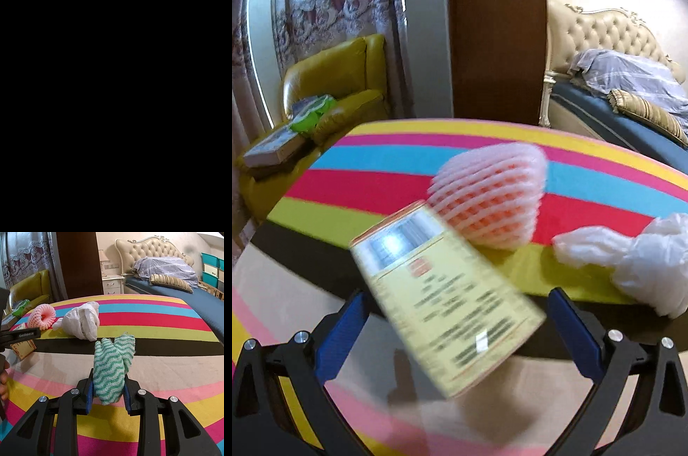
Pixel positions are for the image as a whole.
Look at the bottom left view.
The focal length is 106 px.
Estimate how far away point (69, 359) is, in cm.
17.9
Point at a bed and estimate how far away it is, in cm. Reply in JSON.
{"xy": [184, 294], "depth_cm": 81.4}
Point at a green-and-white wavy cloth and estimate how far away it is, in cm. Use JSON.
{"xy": [112, 368], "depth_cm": 9.1}
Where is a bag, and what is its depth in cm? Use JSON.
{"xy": [83, 323], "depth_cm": 18.9}
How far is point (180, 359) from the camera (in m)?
0.152
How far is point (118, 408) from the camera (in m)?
0.114
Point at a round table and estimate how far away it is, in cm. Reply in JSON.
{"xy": [167, 361], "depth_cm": 15.4}
